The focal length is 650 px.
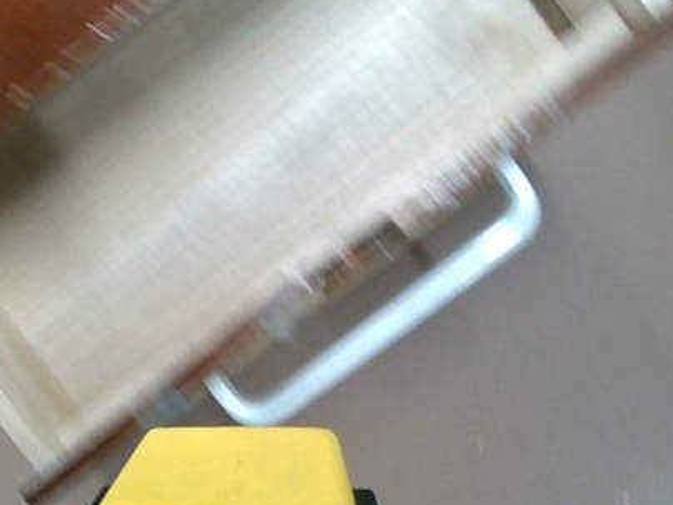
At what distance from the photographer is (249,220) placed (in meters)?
0.31

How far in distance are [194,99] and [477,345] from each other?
0.25 meters

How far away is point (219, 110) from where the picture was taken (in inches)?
12.15

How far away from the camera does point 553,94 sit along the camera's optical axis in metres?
0.25

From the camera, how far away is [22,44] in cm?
22.1

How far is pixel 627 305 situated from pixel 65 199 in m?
0.35

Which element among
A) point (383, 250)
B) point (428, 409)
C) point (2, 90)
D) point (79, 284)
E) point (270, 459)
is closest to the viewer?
point (270, 459)

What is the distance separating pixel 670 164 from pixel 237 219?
0.30 meters

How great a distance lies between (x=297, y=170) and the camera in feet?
1.02

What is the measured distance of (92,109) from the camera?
12.02 inches

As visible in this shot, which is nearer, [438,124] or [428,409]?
[438,124]

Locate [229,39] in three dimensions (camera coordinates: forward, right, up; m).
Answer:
(0.309, -0.051, 0.101)

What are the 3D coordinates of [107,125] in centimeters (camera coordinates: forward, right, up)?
(30.6, -11.0, 6.1)

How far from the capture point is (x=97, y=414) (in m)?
0.29

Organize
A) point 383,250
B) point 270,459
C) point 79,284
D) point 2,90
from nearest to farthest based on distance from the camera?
point 270,459 → point 2,90 → point 383,250 → point 79,284

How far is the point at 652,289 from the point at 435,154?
0.711 feet

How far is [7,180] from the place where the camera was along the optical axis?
303 millimetres

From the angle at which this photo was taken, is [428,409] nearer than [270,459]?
No

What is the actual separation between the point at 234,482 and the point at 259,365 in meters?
0.31

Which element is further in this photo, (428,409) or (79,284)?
(428,409)

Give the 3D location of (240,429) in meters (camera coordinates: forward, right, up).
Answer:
(0.156, -0.024, -0.044)

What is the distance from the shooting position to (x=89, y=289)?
305 mm

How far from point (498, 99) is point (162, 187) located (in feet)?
0.54
